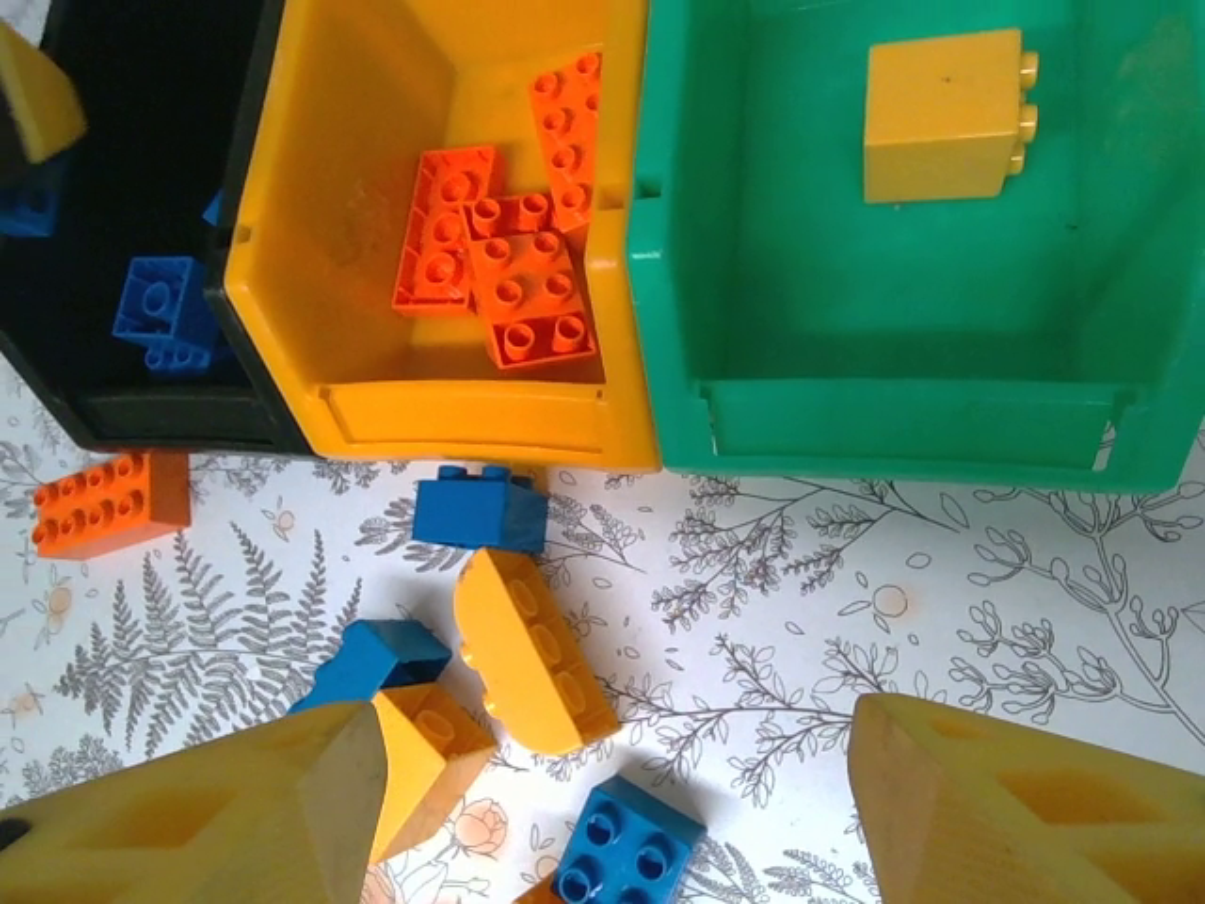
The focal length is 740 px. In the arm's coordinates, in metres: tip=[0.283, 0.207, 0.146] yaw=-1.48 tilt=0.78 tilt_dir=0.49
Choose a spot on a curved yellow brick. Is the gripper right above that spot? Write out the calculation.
Curved yellow brick: at (531, 648)
Where the gripper would land: (776, 685)
Gap right in the image ≈ -0.061 m
Gap up in the image ≈ 0.012 m
Image right, in the arm's axes = (cos(yaw), sin(yaw)) = (cos(-1.48), sin(-1.48)) = (0.091, -0.996)
Image up, in the arm's axes = (-sin(yaw), cos(yaw)) = (0.996, 0.091)
Move = gap right × image right + gap up × image up = -0.061 × (0.091, -0.996) + 0.012 × (0.996, 0.091) = (0.006, 0.062) m
Target = tip + move = (0.283, 0.207) + (0.006, 0.062) = (0.289, 0.269) m
Length of the move = √(0.006² + 0.062²) = 0.062 m
Lined up (within 0.02 m)? 0.062 ≥ 0.02, so no
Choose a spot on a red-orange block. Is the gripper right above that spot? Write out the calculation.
Red-orange block: at (110, 505)
Where the gripper would land: (776, 685)
Gap right in the image ≈ -0.255 m
Gap up in the image ≈ 0.068 m
Image right, in the arm's axes = (cos(yaw), sin(yaw)) = (cos(-1.48), sin(-1.48)) = (0.091, -0.996)
Image up, in the arm's axes = (-sin(yaw), cos(yaw)) = (0.996, 0.091)
Move = gap right × image right + gap up × image up = -0.255 × (0.091, -0.996) + 0.068 × (0.996, 0.091) = (0.045, 0.260) m
Target = tip + move = (0.283, 0.207) + (0.045, 0.260) = (0.328, 0.467) m
Length of the move = √(0.045² + 0.260²) = 0.264 m
Lined up (within 0.02 m)? 0.264 ≥ 0.02, so no
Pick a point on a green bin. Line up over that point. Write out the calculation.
Green bin: at (887, 424)
Where the gripper would land: (776, 685)
Gap right in the image ≈ 0.038 m
Gap up in the image ≈ 0.062 m
Image right, in the arm's axes = (cos(yaw), sin(yaw)) = (cos(-1.48), sin(-1.48)) = (0.091, -0.996)
Image up, in the arm's axes = (-sin(yaw), cos(yaw)) = (0.996, 0.091)
Move = gap right × image right + gap up × image up = 0.038 × (0.091, -0.996) + 0.062 × (0.996, 0.091) = (0.065, -0.032) m
Target = tip + move = (0.283, 0.207) + (0.065, -0.032) = (0.348, 0.175) m
Length of the move = √(0.065² + (-0.032)²) = 0.072 m
Lined up before the move (within 0.02 m)? 0.072 ≥ 0.02, so no
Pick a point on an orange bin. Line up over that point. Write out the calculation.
Orange bin: at (471, 424)
Where the gripper would land: (776, 685)
Gap right in the image ≈ -0.077 m
Gap up in the image ≈ 0.076 m
Image right, in the arm's axes = (cos(yaw), sin(yaw)) = (cos(-1.48), sin(-1.48)) = (0.091, -0.996)
Image up, in the arm's axes = (-sin(yaw), cos(yaw)) = (0.996, 0.091)
Move = gap right × image right + gap up × image up = -0.077 × (0.091, -0.996) + 0.076 × (0.996, 0.091) = (0.069, 0.084) m
Target = tip + move = (0.283, 0.207) + (0.069, 0.084) = (0.352, 0.291) m
Length of the move = √(0.069² + 0.084²) = 0.109 m
Lined up before the move (within 0.02 m)? 0.109 ≥ 0.02, so no
